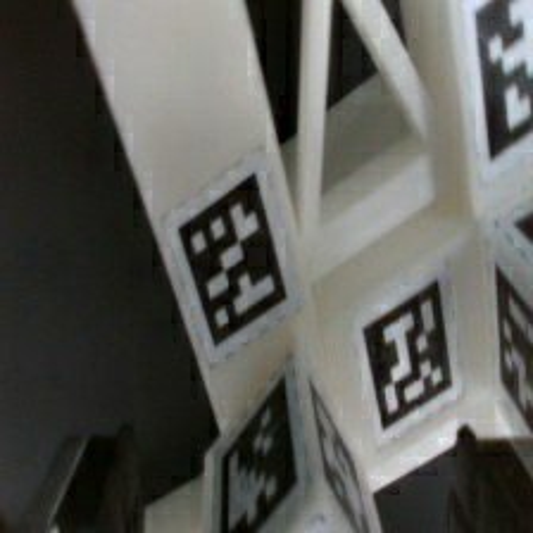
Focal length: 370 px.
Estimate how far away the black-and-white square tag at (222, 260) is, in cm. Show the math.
Real size ≈ 2.4 cm
Edges: (182, 274), (284, 241)
Size in the image = √((284 - 182)² + (274 - 241)²) = 107 px
Depth = focal length · real size / size in the image = 370 · 2.4 / 107 = 8.3 cm
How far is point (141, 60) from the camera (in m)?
0.08
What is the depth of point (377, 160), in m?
0.10
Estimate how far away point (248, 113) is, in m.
0.08
